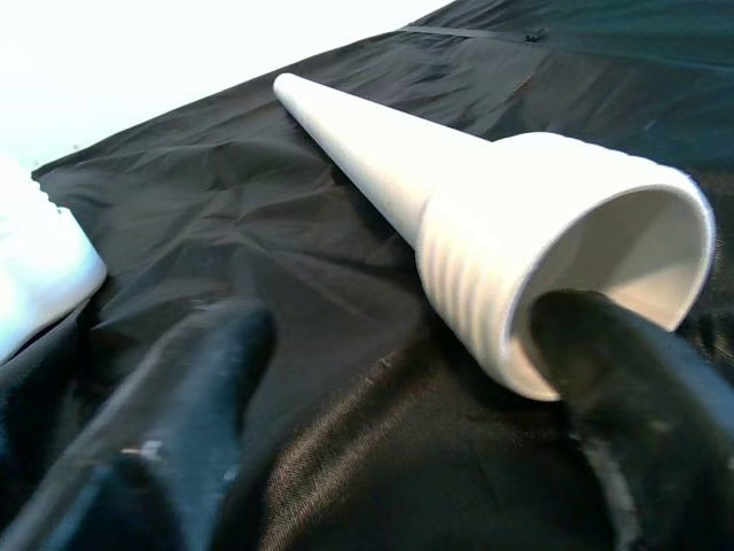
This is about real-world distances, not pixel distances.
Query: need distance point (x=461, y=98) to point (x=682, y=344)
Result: The Euclidean distance from point (x=461, y=98) to point (x=682, y=344) measures 241 millimetres.
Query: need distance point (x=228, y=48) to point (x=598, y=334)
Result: The Euclidean distance from point (x=228, y=48) to point (x=598, y=334) measures 538 millimetres.
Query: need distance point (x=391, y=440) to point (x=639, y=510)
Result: The Euclidean distance from point (x=391, y=440) to point (x=639, y=510) measures 53 millimetres.
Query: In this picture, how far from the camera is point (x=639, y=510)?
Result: Point (x=639, y=510) sits 68 millimetres from the camera.
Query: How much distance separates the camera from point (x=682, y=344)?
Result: Seen from the camera, point (x=682, y=344) lies at a depth of 70 millimetres.
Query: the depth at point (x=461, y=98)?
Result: The estimated depth of point (x=461, y=98) from the camera is 281 millimetres.
